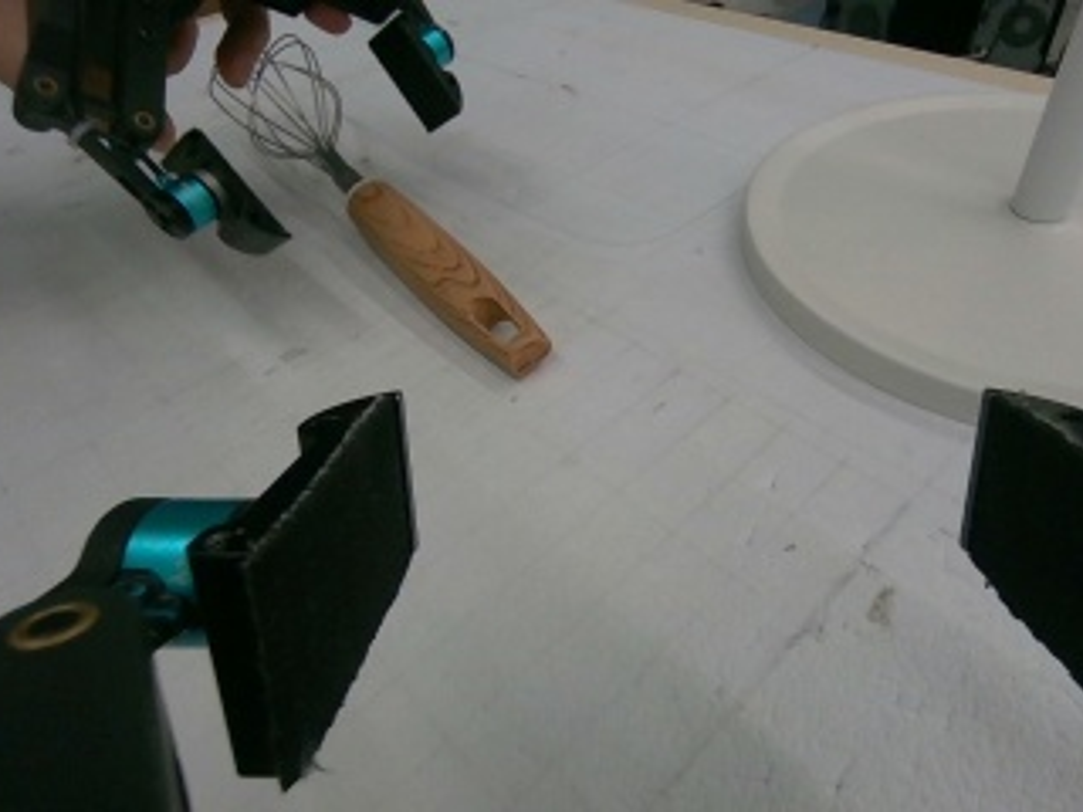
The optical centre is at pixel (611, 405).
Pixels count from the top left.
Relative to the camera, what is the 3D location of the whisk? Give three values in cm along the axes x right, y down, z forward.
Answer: (-18.3, -16.8, 41.1)
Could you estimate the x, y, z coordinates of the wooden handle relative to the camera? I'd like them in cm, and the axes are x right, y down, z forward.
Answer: (-6.5, -5.2, 25.6)
